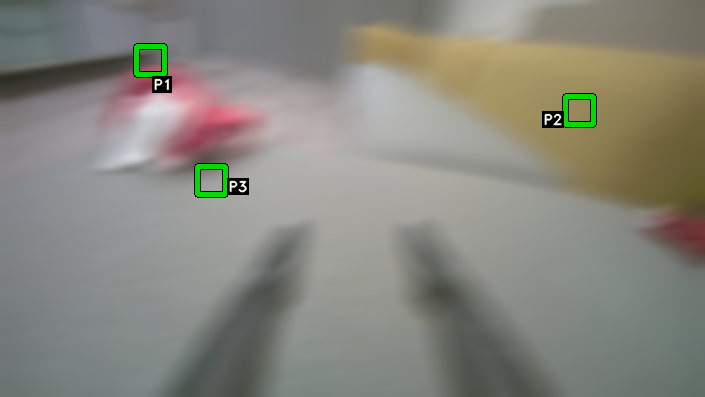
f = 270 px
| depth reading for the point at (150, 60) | 97.6in |
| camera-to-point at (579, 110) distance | 30.1in |
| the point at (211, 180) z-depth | 11.9in |
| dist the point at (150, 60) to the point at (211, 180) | 123.7in |
